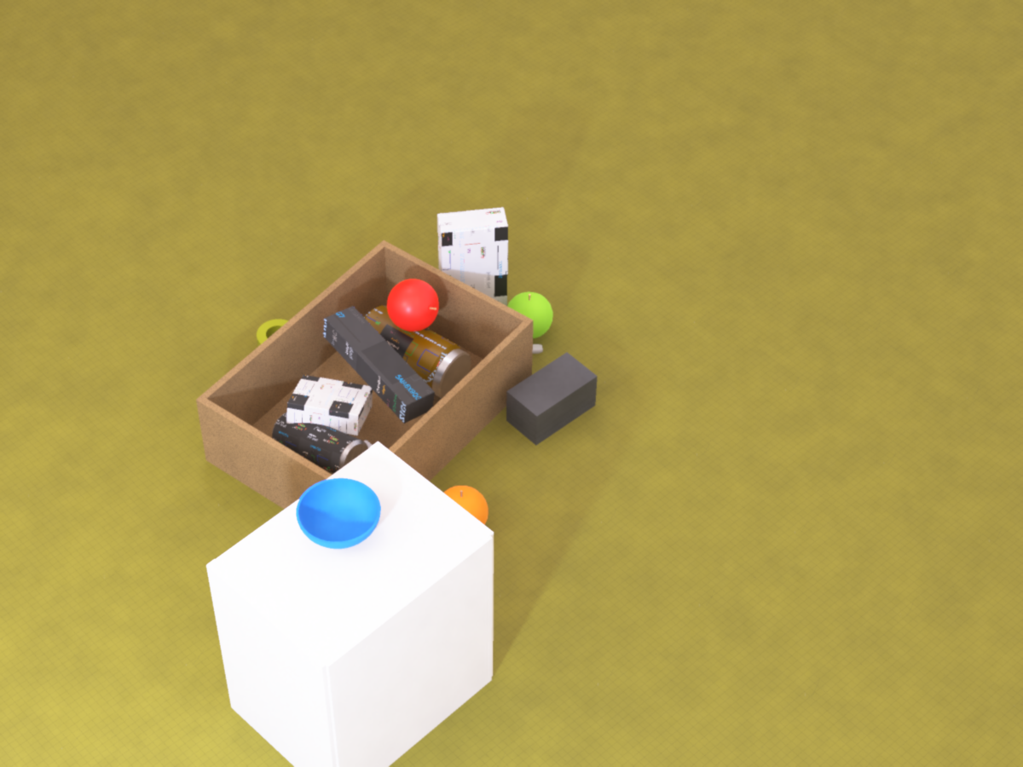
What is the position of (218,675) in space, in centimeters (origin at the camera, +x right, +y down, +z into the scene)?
(-35.5, 35.4, 229.3)

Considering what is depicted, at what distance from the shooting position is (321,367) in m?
2.639

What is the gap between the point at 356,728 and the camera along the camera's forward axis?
2.095 m

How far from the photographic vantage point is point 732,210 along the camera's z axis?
2875 millimetres

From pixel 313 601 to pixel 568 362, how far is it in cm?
67.2

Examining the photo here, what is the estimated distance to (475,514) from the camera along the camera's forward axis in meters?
2.401

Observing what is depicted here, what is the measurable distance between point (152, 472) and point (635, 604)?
0.666m

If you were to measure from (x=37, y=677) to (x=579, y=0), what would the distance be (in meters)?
1.548

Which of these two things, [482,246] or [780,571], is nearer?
[780,571]

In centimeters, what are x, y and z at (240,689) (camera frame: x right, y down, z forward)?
(-31.5, 35.6, 220.1)

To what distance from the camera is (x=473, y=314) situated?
2.603 meters

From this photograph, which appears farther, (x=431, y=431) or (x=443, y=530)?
(x=431, y=431)

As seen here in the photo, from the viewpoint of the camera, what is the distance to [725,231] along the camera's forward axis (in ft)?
9.331

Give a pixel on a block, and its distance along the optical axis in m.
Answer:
[551,398], 2.528 m

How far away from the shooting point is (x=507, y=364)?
253.9 cm

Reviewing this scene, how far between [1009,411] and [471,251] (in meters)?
0.772

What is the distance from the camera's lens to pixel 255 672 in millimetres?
2131

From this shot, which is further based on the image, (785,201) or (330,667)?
(785,201)

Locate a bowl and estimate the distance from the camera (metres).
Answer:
(338,513), 2.104 metres
